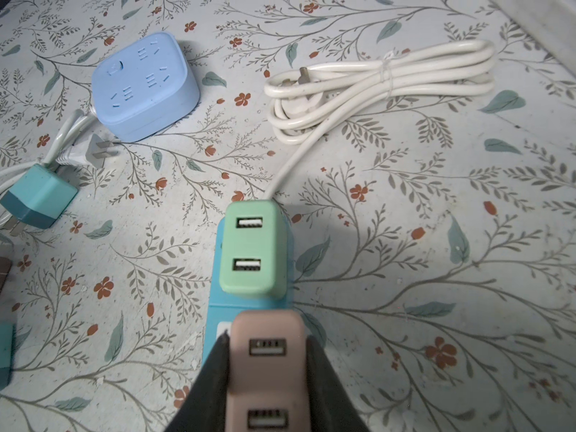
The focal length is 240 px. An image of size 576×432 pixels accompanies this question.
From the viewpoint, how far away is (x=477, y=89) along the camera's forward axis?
0.655 ft

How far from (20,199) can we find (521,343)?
1.241 ft

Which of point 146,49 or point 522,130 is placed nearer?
point 522,130

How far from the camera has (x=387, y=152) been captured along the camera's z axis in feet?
0.65

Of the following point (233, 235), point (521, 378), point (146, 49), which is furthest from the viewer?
point (146, 49)

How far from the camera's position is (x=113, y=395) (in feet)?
0.53

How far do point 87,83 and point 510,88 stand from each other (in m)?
0.43

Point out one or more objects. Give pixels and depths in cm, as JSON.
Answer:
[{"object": "pale green plug", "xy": [253, 250], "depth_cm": 10.6}, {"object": "pink plug", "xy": [266, 377], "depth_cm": 7.7}]

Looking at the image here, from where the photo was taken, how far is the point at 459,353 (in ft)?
0.50

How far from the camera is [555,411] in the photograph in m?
0.14

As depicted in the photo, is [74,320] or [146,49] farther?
[146,49]

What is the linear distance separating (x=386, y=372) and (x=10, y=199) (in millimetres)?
324

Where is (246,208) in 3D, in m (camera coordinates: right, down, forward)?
(-0.020, -0.003, 0.113)

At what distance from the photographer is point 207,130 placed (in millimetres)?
228

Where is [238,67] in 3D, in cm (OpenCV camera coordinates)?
(-5.3, -14.8, 25.1)

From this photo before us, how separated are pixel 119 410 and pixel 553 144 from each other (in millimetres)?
348

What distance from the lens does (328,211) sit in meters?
0.19

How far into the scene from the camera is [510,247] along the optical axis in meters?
0.17
